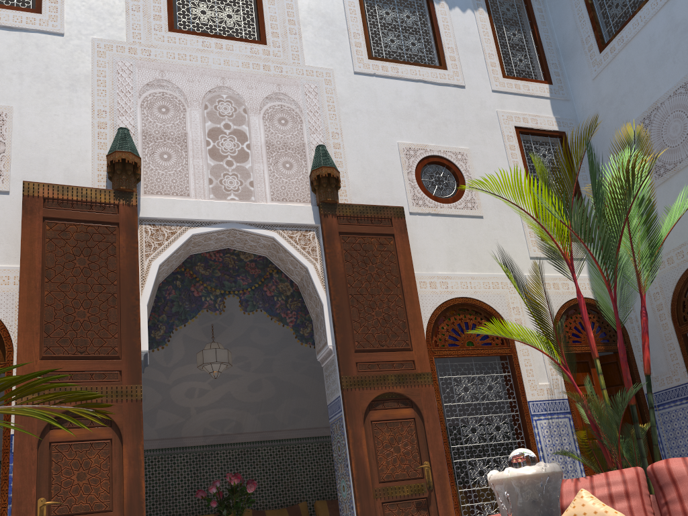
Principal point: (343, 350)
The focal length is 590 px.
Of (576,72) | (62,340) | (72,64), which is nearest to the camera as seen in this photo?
(62,340)

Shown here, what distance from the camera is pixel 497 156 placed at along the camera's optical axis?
4352 millimetres

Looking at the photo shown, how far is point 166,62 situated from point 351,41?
1.35m

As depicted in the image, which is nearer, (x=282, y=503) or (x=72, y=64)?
(x=72, y=64)

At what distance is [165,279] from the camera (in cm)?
360

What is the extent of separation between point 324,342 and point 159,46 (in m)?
2.18

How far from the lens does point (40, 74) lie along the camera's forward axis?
3.46 metres

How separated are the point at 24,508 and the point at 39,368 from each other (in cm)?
66

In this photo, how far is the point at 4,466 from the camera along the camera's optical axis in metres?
2.80

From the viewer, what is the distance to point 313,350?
19.5ft

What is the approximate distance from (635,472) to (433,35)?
11.9 ft

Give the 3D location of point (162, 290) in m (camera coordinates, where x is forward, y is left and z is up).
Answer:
(3.57, 1.10, 0.37)

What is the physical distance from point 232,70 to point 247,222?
1.12 meters

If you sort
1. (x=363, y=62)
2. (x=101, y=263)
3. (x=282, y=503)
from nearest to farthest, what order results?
(x=101, y=263) → (x=363, y=62) → (x=282, y=503)

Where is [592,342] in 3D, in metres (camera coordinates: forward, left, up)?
(3.26, -1.38, 0.05)

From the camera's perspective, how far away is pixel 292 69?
402 centimetres

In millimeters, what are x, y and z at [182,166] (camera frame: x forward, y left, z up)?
(3551, 975, 1110)

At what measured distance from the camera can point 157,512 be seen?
16.6ft

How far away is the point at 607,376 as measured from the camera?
4167mm

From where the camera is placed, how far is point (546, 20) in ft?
16.3

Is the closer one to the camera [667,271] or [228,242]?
[228,242]

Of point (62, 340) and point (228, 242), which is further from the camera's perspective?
point (228, 242)

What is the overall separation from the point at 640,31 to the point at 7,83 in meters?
4.15
